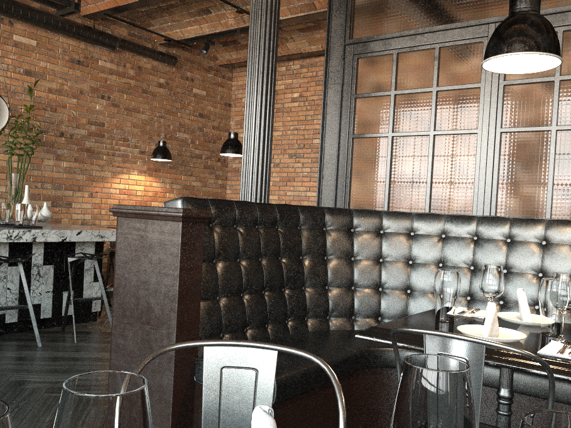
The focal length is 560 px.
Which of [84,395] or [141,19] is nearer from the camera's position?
[84,395]

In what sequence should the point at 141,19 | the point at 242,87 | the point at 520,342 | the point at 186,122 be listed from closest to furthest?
the point at 520,342
the point at 141,19
the point at 186,122
the point at 242,87

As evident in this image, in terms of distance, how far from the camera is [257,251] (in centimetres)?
290

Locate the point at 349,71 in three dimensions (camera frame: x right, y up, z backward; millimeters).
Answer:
(484, 1079, -4236)

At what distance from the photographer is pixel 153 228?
7.99ft

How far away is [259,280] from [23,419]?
144 cm

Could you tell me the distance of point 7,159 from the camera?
601 cm

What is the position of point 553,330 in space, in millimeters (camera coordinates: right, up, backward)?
(993, -432, -2068)

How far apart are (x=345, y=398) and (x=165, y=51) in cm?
608

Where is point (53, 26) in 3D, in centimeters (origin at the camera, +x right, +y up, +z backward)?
(-269, 218, -646)

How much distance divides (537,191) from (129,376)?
3.42 metres

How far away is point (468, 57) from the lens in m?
3.75

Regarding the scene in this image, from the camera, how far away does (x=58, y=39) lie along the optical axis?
22.2ft

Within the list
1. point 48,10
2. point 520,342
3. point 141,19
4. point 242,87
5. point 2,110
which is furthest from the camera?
point 242,87

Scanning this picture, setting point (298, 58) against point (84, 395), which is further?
point (298, 58)

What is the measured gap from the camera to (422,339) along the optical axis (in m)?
1.93

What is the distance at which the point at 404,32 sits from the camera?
3.98 metres

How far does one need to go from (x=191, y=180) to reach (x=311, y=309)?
5871 millimetres

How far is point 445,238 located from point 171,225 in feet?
5.63

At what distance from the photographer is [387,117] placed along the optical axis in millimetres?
4074

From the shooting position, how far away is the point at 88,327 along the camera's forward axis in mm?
5072

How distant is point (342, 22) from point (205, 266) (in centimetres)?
257

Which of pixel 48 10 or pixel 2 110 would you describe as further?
pixel 48 10
